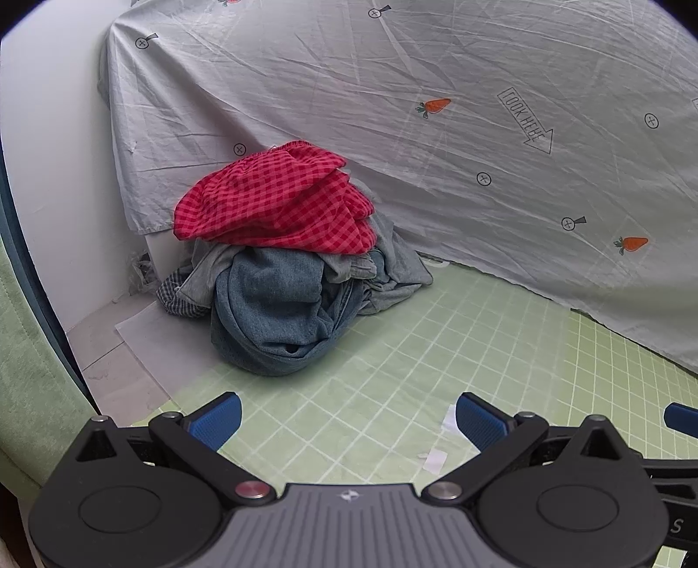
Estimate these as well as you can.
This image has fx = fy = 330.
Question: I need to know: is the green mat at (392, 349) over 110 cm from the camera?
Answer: No

